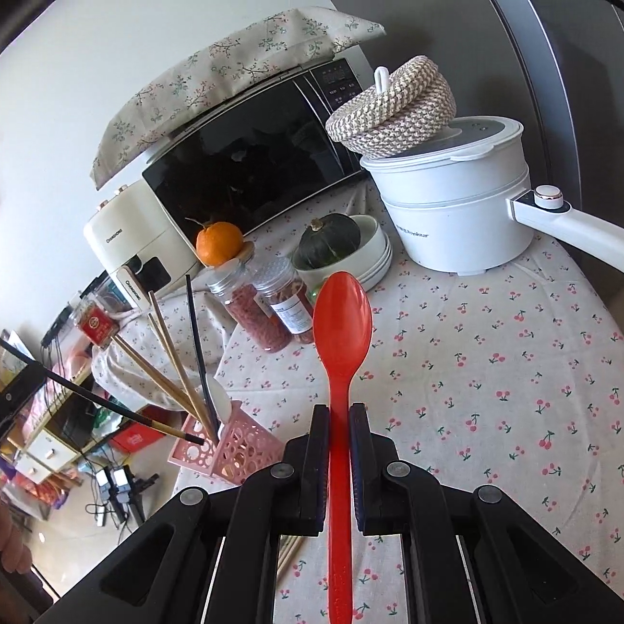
Measure the width of the squash @ (332, 237) from the image.
=> About 10.1 cm
Q: distance between the orange @ (217, 243) and the red spoon @ (342, 323)?
=> About 38.4 cm
